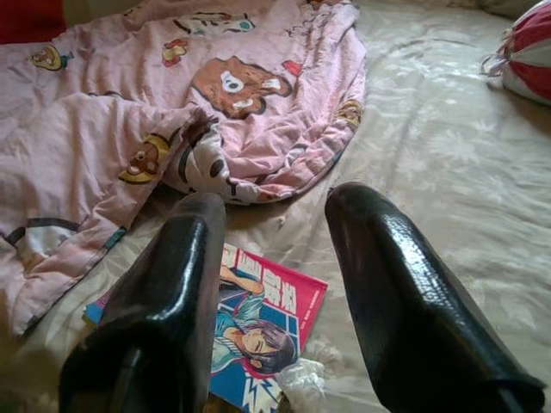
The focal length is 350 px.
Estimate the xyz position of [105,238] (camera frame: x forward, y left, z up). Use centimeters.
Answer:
(40.7, 19.6, -4.0)

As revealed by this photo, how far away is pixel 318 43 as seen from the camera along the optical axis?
0.805m

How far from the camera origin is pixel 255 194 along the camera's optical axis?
44.8 centimetres

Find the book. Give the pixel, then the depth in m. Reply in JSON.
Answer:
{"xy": [257, 322], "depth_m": 0.350}

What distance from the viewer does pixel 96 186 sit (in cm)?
43.3

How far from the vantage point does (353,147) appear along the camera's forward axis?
576 millimetres

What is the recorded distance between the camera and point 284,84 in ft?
2.275

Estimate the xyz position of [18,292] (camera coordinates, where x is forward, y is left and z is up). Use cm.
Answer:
(35.4, 25.8, -9.0)

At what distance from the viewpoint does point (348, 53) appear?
77.4 cm

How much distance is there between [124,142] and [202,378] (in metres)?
0.440

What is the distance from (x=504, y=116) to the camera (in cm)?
67.2

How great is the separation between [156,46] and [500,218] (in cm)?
74.5

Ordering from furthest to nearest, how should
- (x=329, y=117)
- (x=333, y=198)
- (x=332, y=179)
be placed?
(x=329, y=117) → (x=332, y=179) → (x=333, y=198)

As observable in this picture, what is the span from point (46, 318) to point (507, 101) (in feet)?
2.853

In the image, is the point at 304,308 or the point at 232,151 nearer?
the point at 304,308

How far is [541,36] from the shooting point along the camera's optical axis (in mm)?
646

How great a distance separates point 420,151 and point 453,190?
96 millimetres

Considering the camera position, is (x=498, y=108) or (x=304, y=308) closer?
(x=304, y=308)
